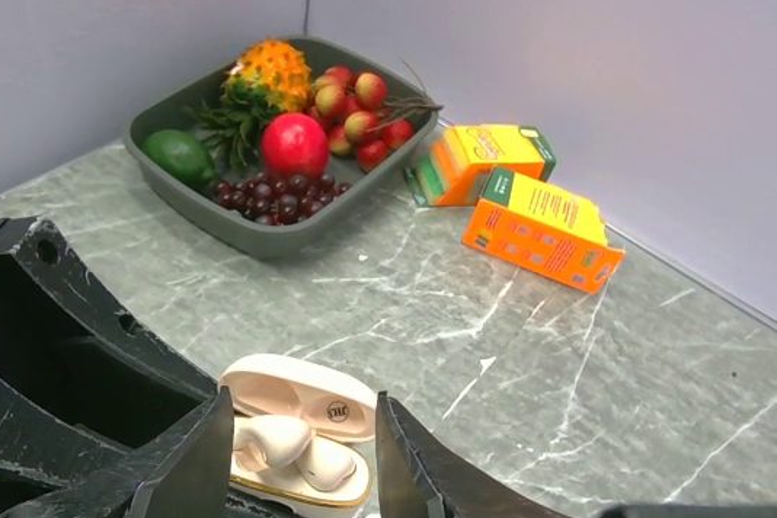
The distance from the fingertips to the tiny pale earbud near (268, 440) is 2.2 cm.
